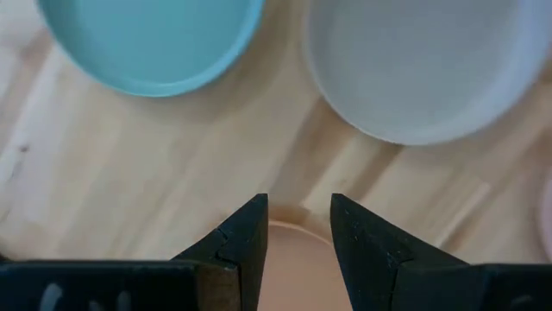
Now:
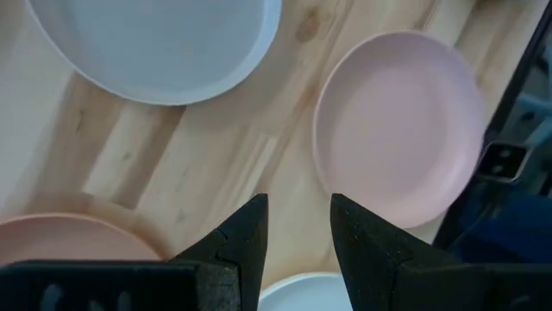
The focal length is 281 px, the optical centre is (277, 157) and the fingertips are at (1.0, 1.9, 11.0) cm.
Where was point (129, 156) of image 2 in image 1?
[346, 182]
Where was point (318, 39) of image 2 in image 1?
out of view
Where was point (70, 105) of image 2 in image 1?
[306, 131]
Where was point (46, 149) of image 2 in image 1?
[281, 166]
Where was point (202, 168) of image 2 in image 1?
[406, 204]
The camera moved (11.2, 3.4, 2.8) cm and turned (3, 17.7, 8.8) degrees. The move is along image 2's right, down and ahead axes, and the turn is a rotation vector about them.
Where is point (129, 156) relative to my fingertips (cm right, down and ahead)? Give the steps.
In image 1: (346, 182)
Lens distortion: small
With the camera's turn undone = (346, 182) rotated by (-3, -17.7, -8.8) degrees = (262, 192)
Disparity in x = 262 - 129 = 133 px
Pixels from centre = 262 - 277 = -15 px
Depth = (focal length * move right - pixels from centre * move ahead) / disparity = (281 * 11.2 - (-15) * 2.8) / 133 = (3147.2 - (-42)) / 133 = 3189.2 / 133 = 24.0 cm
Right of the camera: about -12.8 cm
Down from the camera: about -0.1 cm
Offset = (right, down, depth) - fingertips = (-12.8, -0.1, 24.0) - (1.0, 1.9, 11.0) = (-13.8, -2.0, 13.0) cm
Between the fingers? no
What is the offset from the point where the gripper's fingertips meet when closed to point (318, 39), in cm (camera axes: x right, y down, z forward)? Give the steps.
In image 1: out of view, so can't triangulate
Estimated depth: about 27.0 cm
Right of the camera: about 4.0 cm
Down from the camera: about -11.5 cm
Offset = (right, down, depth) - fingertips = (4.0, -11.5, 27.0) - (1.0, 1.9, 11.0) = (3.0, -13.4, 16.0) cm
Between the fingers? no
